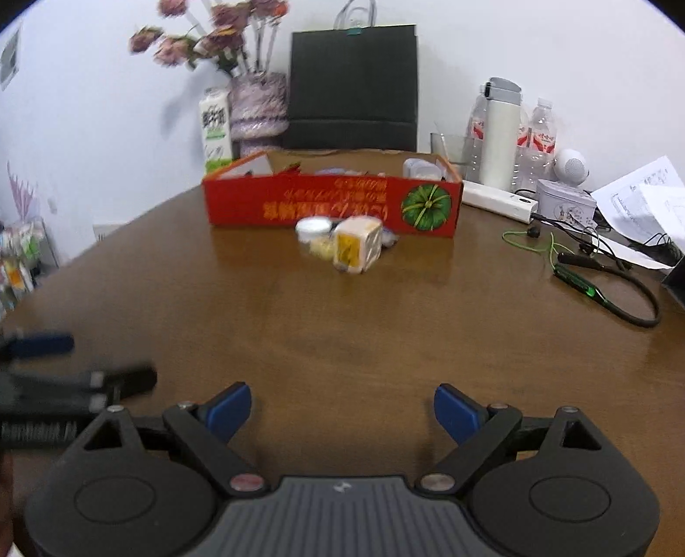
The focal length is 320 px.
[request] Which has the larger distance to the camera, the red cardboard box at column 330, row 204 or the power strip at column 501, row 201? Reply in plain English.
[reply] The power strip lies farther out.
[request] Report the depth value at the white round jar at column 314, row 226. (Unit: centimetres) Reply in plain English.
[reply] Around 36.8 centimetres.
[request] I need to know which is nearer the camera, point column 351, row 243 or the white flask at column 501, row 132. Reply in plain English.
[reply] Point column 351, row 243, I think.
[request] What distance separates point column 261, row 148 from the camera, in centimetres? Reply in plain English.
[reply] 64.9 centimetres.
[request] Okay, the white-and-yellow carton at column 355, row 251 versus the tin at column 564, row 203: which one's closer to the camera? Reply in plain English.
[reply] Pretty sure it's the white-and-yellow carton.
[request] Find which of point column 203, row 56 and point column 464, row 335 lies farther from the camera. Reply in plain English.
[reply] Farther: point column 203, row 56
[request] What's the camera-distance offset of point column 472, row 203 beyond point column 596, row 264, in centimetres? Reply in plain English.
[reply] Looks like 17.4 centimetres.
